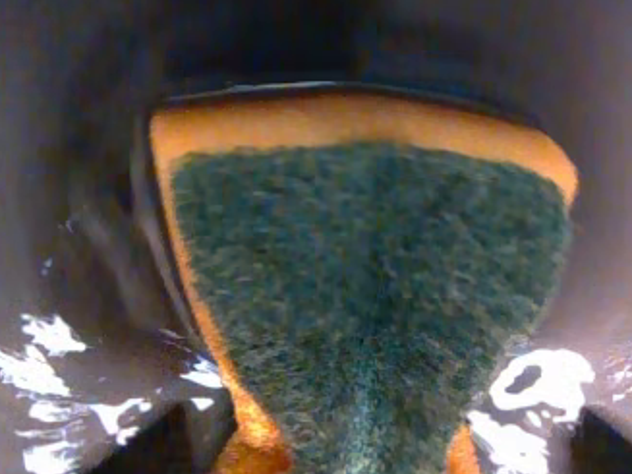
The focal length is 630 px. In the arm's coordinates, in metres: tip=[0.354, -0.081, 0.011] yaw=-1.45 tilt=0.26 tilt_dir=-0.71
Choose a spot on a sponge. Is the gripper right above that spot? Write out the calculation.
Sponge: at (366, 209)
Where the gripper would land: (375, 436)
Gap right in the image: about -0.003 m
Gap up in the image: about 0.037 m
Image right, in the arm's axes = (cos(yaw), sin(yaw)) = (cos(-1.45), sin(-1.45)) = (0.121, -0.993)
Image up, in the arm's axes = (-sin(yaw), cos(yaw)) = (0.993, 0.121)
Move = gap right * image right + gap up * image up = -0.003 * (0.121, -0.993) + 0.037 * (0.993, 0.121) = (0.036, 0.007) m
Target = tip + move = (0.354, -0.081) + (0.036, 0.007) = (0.390, -0.074) m
Distance to move = sqrt(0.036^2 + 0.007^2) = 0.037 m
Lined up (within 0.02 m)? 0.037 >= 0.02, so no
